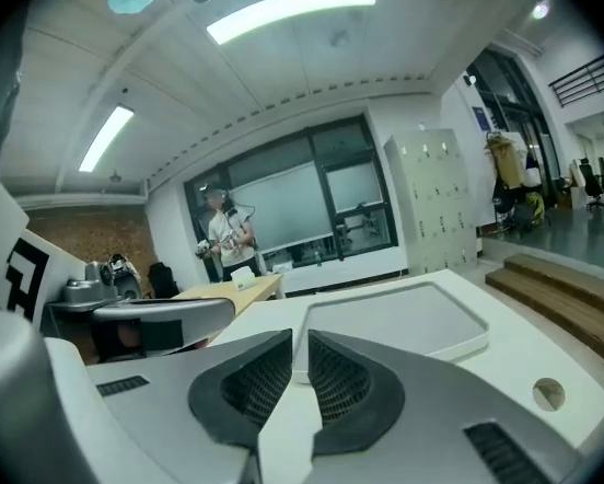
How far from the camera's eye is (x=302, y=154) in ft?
8.302

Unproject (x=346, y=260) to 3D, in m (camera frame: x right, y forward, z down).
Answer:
(0.689, 2.506, 0.277)

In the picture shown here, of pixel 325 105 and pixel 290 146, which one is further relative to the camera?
pixel 290 146

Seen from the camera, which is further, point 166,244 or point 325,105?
point 166,244

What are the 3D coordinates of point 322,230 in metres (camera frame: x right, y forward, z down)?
(0.324, 2.629, -0.186)

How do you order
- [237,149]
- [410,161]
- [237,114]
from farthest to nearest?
[237,149], [237,114], [410,161]

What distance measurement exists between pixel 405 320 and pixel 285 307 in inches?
15.81

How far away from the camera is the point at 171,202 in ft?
8.818

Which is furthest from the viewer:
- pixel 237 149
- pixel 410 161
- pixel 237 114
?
pixel 237 149

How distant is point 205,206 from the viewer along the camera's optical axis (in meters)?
2.932

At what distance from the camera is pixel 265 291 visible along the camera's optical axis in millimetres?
857

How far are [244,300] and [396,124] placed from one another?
2.838 meters

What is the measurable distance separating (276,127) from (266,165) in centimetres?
65.0

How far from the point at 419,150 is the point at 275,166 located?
82.71 inches

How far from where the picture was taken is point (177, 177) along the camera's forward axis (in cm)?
261.3

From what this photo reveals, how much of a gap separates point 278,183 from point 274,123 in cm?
93.2

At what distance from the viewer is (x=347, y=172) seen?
244.3 cm

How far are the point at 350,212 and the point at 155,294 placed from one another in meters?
3.981

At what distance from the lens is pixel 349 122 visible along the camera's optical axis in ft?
7.574

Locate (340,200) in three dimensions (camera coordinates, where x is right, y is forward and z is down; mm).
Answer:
(605, 2520, -644)

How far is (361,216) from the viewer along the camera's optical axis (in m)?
2.520

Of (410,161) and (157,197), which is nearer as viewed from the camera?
(410,161)

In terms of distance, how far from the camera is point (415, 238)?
176.3 cm
